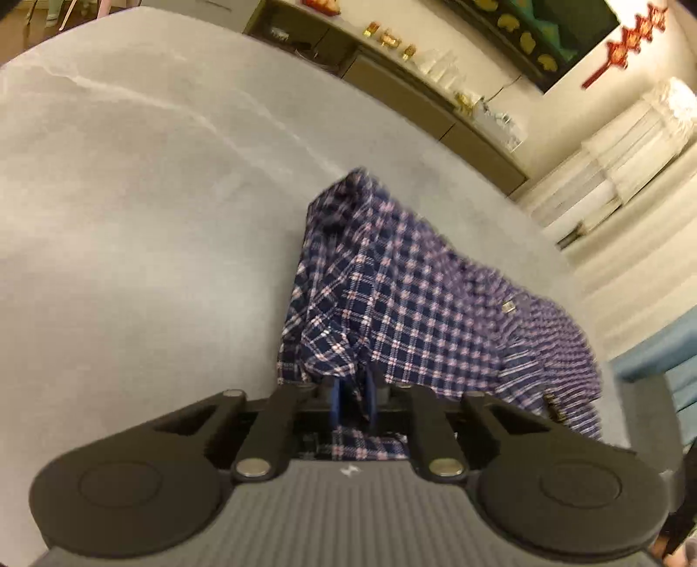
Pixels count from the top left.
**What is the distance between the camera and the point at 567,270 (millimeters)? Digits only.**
643

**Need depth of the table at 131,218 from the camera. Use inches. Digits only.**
5.1

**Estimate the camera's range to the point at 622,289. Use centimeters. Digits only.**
134.2

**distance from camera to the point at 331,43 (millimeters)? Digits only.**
1179

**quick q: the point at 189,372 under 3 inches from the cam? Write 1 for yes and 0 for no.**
0

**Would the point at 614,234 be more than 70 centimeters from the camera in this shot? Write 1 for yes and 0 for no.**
1

